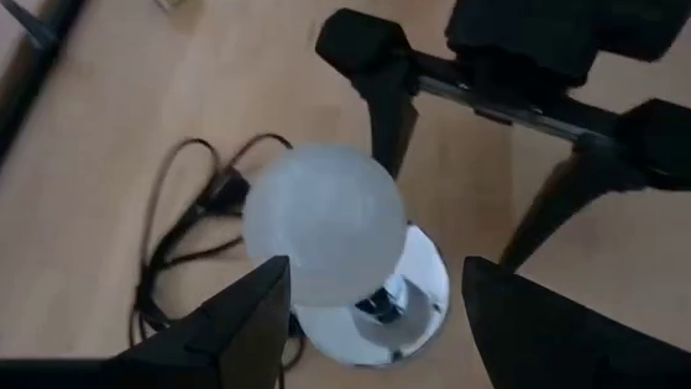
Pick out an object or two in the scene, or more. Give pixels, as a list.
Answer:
- globe (371, 280)

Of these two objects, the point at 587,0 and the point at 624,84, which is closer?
the point at 587,0

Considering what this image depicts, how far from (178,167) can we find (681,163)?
32.6cm

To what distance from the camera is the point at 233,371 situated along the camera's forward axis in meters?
0.06

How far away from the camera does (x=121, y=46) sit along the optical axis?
41.5 centimetres

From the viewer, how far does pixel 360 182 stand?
0.468ft

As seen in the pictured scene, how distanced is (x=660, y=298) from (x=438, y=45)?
0.767ft

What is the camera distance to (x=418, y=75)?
0.21 m

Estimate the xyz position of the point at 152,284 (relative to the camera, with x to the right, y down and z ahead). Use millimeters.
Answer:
(-150, 70, 305)

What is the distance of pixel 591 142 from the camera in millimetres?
178

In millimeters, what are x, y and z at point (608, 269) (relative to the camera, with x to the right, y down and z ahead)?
(162, 47, 247)

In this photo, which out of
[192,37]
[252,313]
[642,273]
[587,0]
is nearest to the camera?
[252,313]

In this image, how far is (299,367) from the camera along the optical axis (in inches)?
10.15

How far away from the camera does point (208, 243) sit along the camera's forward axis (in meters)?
0.31

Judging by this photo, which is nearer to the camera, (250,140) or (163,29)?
(250,140)

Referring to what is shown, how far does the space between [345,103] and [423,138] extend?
0.07m

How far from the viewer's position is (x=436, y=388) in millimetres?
237

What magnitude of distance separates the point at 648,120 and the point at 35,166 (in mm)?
468
